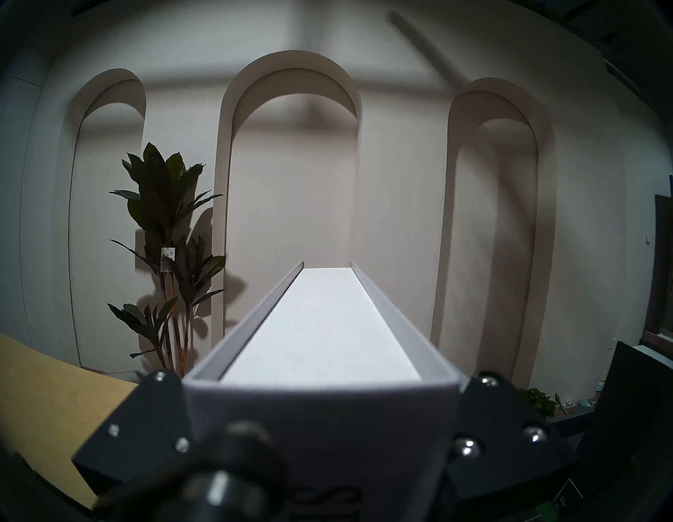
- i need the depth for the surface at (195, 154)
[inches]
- ~53.4 inches.
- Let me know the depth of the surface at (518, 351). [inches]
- ~66.1 inches.
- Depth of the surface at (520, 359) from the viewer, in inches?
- ~63.8 inches.
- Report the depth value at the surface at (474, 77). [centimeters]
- ~133.2 centimeters.
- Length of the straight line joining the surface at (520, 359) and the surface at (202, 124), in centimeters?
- ~255.3 centimeters.
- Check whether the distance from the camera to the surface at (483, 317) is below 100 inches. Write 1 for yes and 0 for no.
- 1
